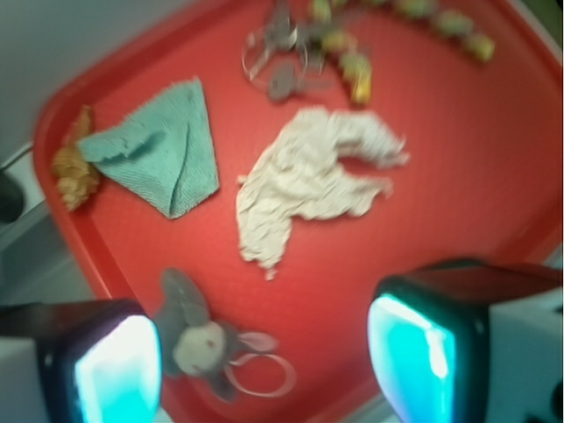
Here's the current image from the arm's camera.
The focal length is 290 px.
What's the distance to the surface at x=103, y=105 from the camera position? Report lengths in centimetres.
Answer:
Maybe 22.5 centimetres.
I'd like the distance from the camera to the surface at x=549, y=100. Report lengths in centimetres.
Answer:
20.7 centimetres, roughly.
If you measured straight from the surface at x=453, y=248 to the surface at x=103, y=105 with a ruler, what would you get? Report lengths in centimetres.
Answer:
Roughly 28.5 centimetres.
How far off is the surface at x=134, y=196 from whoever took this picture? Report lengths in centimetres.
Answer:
It's about 21.2 centimetres away.
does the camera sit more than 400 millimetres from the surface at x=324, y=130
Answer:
No
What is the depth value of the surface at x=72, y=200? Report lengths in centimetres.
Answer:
Roughly 19.7 centimetres from the viewpoint.
